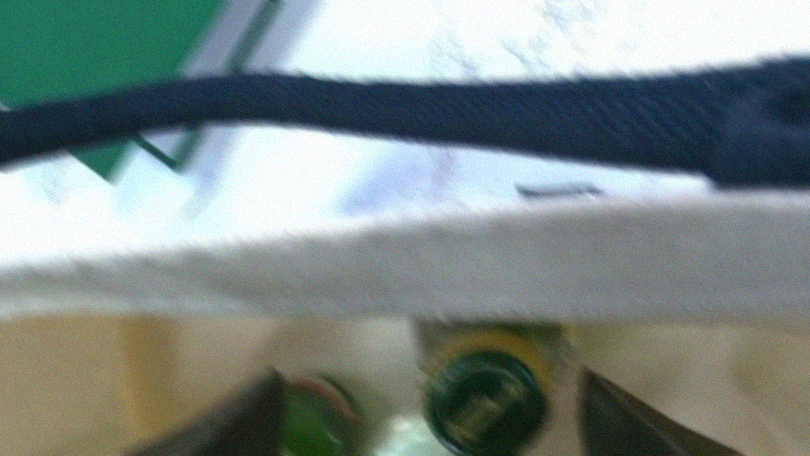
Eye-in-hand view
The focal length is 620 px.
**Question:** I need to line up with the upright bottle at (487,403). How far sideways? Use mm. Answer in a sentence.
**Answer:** For the fingers to line up with the upright bottle at (487,403), the hand should shift 12mm to the right.

